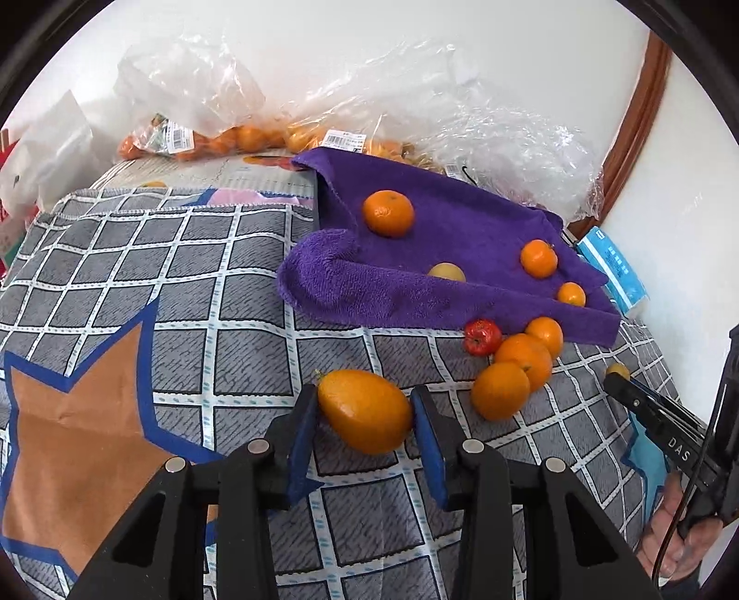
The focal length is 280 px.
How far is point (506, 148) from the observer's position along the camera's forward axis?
309 millimetres

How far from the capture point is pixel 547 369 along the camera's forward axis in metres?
0.14

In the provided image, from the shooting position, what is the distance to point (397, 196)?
8.20 inches

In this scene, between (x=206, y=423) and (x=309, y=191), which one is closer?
(x=206, y=423)

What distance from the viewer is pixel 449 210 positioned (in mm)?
303

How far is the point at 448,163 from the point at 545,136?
5.65 inches

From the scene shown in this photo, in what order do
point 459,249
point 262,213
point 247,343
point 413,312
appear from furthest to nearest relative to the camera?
point 459,249 > point 262,213 > point 413,312 > point 247,343

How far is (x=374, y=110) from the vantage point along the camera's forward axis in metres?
0.31

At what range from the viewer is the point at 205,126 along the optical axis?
0.19 meters

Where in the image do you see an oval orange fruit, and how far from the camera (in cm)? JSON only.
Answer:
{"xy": [364, 410], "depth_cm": 10.1}

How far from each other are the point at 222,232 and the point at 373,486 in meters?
0.18

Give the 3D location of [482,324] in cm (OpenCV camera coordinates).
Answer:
(7.1, 0.2, 16.2)

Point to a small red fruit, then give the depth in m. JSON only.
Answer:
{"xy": [483, 336], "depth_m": 0.159}

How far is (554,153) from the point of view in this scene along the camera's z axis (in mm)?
268

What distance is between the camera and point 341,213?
200mm

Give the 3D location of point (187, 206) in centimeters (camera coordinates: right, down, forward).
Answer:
(-14.7, -9.5, 18.9)

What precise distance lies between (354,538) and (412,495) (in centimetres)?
3.1

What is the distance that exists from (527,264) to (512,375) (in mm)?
180

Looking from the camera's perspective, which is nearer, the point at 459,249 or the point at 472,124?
the point at 459,249
